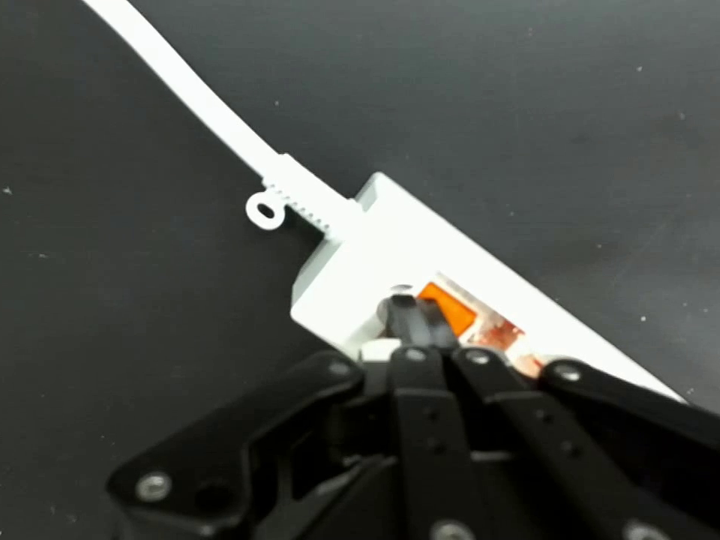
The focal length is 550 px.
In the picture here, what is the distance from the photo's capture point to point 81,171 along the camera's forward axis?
0.625 feet

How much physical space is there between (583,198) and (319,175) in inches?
3.67

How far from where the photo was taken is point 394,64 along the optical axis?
0.181 meters

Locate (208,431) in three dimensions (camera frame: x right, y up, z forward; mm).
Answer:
(-27, -29, 96)

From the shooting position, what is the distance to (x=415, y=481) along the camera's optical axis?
0.080m

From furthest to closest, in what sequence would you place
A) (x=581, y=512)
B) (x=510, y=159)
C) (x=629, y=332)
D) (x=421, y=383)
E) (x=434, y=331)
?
1. (x=629, y=332)
2. (x=510, y=159)
3. (x=434, y=331)
4. (x=421, y=383)
5. (x=581, y=512)

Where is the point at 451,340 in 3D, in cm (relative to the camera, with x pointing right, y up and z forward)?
(2.3, -1.8, 14.3)

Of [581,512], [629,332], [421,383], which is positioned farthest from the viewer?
[629,332]

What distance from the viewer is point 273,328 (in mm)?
215

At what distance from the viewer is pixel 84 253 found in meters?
0.202

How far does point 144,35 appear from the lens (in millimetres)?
170

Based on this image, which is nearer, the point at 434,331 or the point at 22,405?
the point at 434,331

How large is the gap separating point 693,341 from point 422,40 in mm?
153

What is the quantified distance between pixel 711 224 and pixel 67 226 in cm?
23.2

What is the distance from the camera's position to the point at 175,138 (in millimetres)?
188

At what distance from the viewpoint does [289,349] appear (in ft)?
0.718

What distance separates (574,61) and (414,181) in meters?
0.063

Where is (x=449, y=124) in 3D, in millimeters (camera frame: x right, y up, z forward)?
(30, 49, 189)

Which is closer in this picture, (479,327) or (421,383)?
(421,383)

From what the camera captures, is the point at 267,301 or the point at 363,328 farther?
the point at 267,301

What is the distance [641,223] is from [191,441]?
0.576ft

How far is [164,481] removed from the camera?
8.4cm

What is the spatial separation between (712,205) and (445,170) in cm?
9.4
